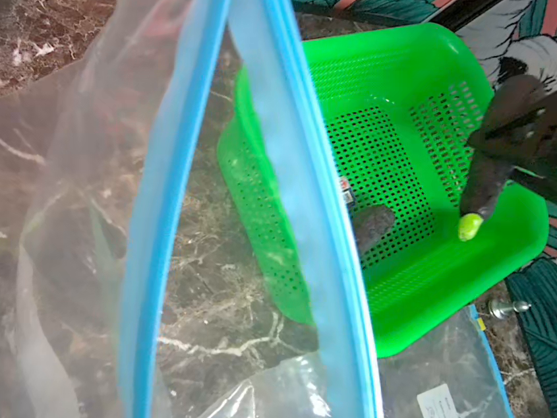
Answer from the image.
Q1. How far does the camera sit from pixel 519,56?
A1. Estimated at 0.789 meters.

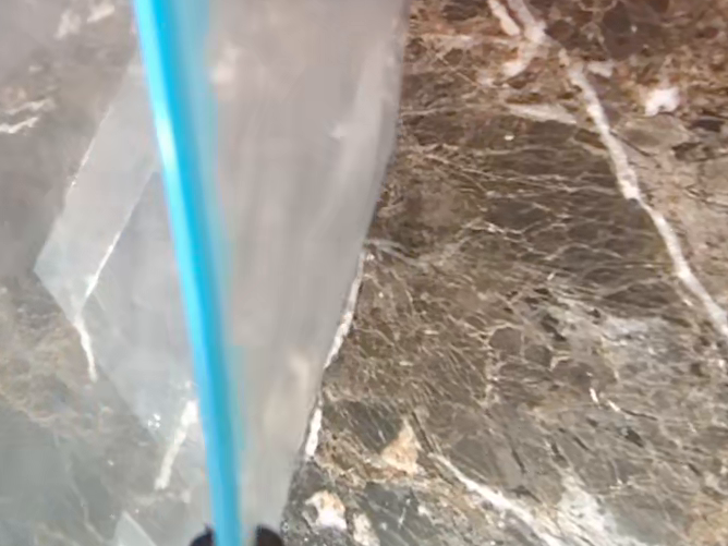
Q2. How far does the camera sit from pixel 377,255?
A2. Estimated at 0.259 meters.

